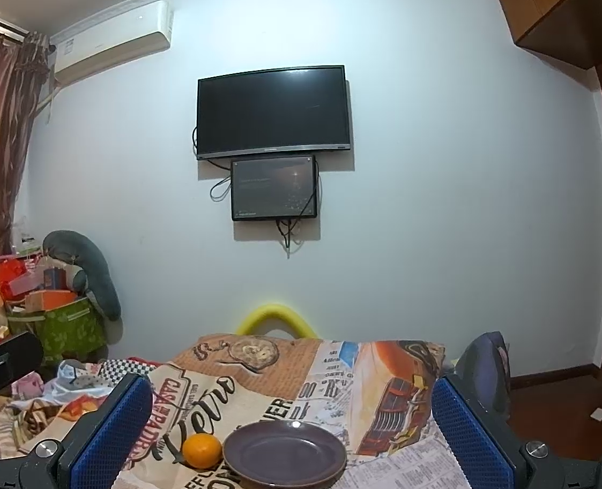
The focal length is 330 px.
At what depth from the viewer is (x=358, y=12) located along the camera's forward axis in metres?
1.482

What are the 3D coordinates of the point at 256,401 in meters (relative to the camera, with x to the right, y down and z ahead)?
(-0.093, 0.327, 0.631)

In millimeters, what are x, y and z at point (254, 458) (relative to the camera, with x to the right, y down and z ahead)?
(-72, 331, 436)

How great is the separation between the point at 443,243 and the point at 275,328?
36.33 inches

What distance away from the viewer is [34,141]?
5.473 feet

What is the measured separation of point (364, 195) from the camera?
5.049 ft

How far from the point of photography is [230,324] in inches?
63.75

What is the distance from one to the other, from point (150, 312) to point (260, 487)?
1482mm

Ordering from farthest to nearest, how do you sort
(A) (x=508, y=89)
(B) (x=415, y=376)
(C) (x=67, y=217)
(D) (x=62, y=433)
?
(C) (x=67, y=217), (A) (x=508, y=89), (B) (x=415, y=376), (D) (x=62, y=433)

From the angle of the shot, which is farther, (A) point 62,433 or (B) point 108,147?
(B) point 108,147

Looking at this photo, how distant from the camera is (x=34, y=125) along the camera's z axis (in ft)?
5.463

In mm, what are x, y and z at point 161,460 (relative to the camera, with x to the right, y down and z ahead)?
(-222, 336, 409)

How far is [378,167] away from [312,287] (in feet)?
2.169

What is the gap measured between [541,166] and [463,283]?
834 millimetres

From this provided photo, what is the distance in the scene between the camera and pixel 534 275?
148.6 cm

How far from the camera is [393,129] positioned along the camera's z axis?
59.53 inches

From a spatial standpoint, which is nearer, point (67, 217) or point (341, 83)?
point (341, 83)

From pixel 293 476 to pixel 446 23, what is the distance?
2098mm

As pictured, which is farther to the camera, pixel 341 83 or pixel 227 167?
pixel 227 167

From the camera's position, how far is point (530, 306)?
149.7 cm

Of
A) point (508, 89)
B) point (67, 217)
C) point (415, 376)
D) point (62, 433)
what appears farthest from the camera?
point (67, 217)

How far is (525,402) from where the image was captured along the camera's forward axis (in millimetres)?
1379

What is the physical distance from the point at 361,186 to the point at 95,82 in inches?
68.87
